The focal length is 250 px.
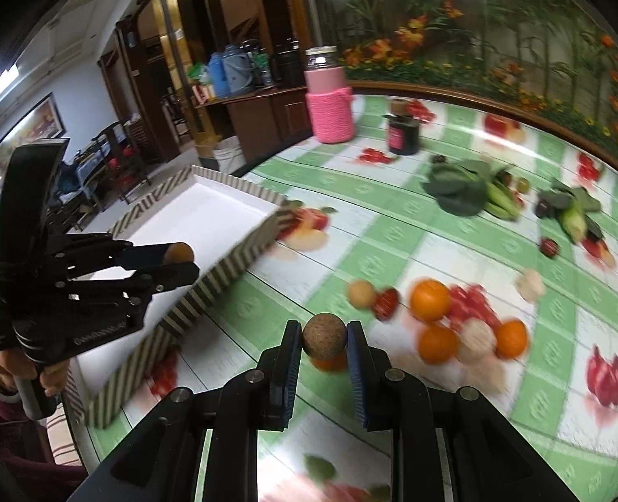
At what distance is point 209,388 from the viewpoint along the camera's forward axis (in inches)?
6.51

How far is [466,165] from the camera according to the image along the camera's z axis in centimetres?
26.7

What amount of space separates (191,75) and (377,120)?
5.573 feet

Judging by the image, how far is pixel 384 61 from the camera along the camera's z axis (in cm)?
91.4

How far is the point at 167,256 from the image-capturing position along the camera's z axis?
175 millimetres

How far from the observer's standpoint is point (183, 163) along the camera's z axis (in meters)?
2.837

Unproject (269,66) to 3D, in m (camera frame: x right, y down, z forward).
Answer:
(-0.247, -1.104, 1.186)

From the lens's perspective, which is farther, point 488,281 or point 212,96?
point 212,96

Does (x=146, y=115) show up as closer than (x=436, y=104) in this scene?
No

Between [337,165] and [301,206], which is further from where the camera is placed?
[337,165]

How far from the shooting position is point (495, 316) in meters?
0.160

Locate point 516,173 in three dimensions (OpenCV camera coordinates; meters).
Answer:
(0.346, -0.139, 0.300)

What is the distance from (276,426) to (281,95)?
1.489 m

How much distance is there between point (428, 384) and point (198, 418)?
0.150 meters

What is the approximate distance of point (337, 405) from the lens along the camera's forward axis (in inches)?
5.74

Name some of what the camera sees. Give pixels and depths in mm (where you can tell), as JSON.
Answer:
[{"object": "red fruit", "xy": [386, 303], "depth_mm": 179}, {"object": "tray", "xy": [218, 211], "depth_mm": 317}, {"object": "bok choy", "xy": [573, 222]}, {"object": "tan fruit", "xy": [361, 294], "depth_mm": 185}]

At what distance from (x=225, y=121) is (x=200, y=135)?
31.3cm

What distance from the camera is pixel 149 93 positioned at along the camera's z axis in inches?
97.04
